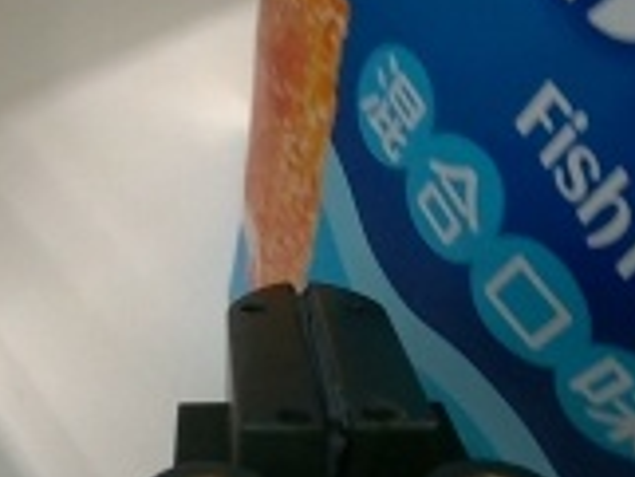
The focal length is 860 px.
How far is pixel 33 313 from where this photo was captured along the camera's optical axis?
200mm

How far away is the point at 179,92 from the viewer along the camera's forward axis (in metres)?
0.246

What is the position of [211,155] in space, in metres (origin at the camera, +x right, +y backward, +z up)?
(-0.030, -0.235, 0.022)

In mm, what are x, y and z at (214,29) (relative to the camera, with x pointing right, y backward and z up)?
(-32, -262, 63)

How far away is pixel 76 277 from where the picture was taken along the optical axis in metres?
0.207

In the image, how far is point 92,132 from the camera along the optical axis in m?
0.234

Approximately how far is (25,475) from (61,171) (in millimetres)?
84

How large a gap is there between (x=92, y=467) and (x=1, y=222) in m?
0.070

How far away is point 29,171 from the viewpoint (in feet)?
0.731

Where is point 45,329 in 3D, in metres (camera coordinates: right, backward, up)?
(-0.065, -0.198, -0.022)

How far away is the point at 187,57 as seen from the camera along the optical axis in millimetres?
254

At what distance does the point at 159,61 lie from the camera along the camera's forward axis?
252 mm

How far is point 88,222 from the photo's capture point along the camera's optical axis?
0.217 meters

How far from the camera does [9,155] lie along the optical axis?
8.84 inches
